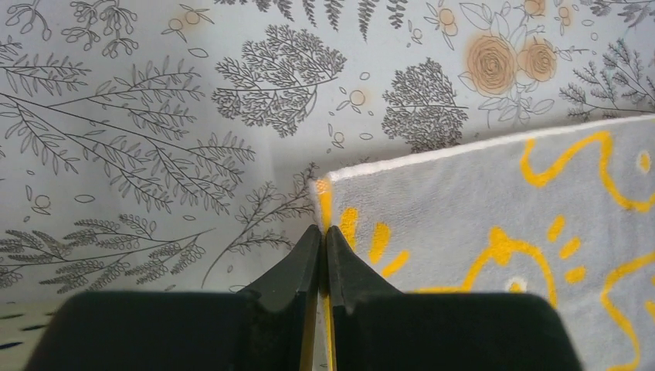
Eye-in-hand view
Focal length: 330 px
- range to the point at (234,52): 17.3 cm
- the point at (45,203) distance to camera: 15.1 cm
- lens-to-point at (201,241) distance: 17.0 cm
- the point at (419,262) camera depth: 20.1 cm
